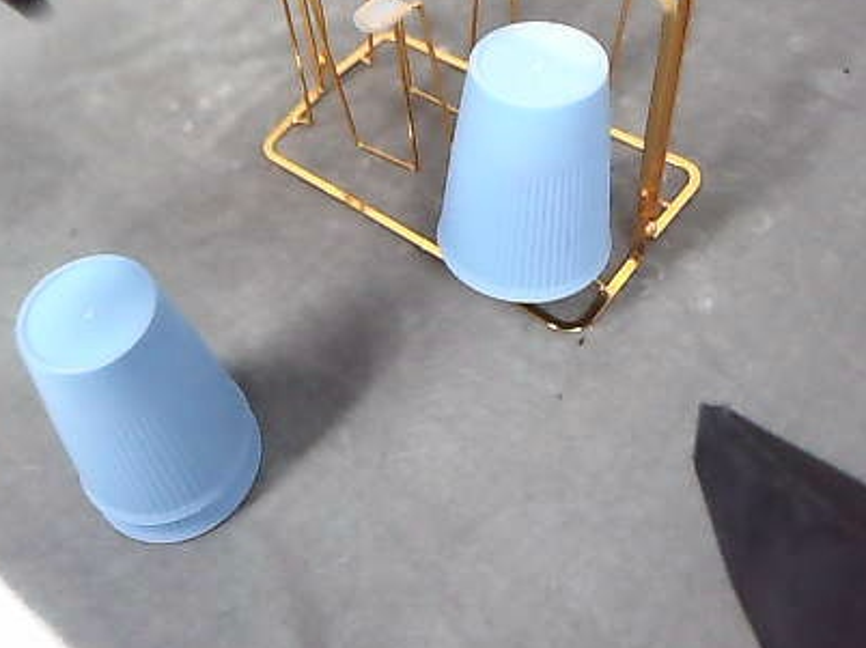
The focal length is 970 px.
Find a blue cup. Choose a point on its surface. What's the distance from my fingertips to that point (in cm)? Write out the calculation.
Where the fingertips would meet: pixel (346, 441), depth ≈ 12.3 cm
Blue cup: pixel (156, 427), depth ≈ 38.8 cm
Forward = object depth − fingertip depth = 38.8 − 12.3 = 26.5 cm
Right of the fingertips ≈ -7.4 cm
Down from the fingertips ≈ 5.8 cm
Distance = √(forward² + right² + down²) = √(26.5² + (-7.4)² + 5.8²) = 28.1 cm
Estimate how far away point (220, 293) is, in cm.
53.3
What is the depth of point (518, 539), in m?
0.421
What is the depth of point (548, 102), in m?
0.381
